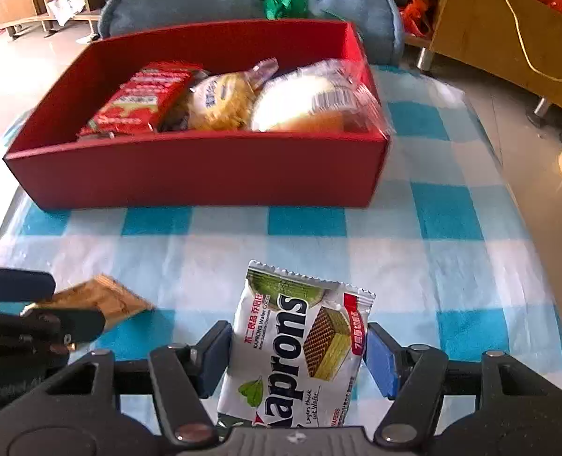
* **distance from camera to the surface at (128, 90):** 26.7 cm.
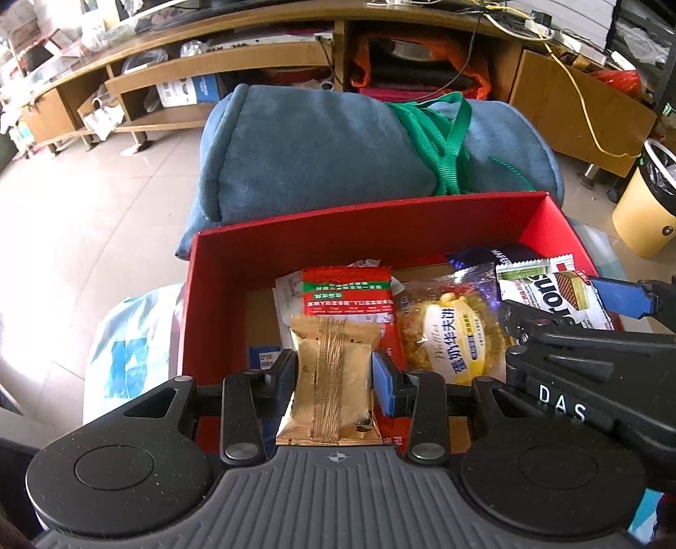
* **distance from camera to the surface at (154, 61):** 59.5 cm.
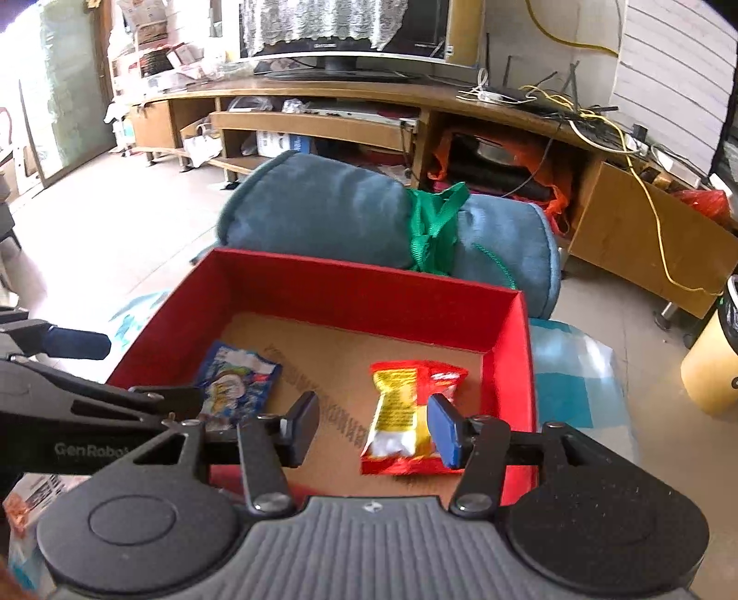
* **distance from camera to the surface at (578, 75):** 66.0 cm.
